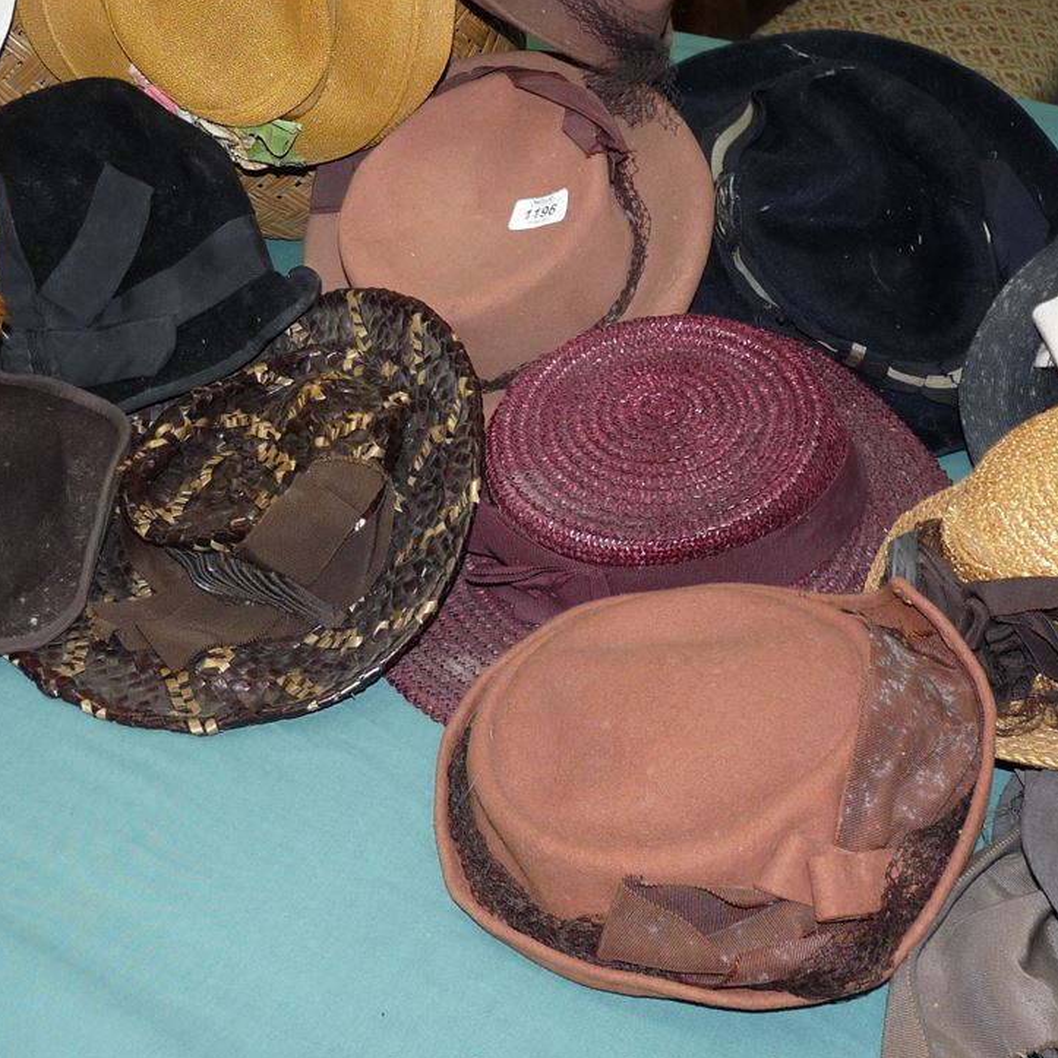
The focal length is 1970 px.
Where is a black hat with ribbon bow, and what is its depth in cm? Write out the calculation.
Pixel: (871, 204)
Endpoints: (728, 49), (976, 322)
Size in pixels = √((976 - 728)² + (322 - 49)²) = 369 px
True size ≈ 23.5 cm
Depth = focal length × true size / size in pixels = 1970 × 23.5 / 369 = 125.5 cm
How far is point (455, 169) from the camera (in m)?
1.27
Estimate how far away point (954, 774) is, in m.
0.94
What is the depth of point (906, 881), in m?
0.93
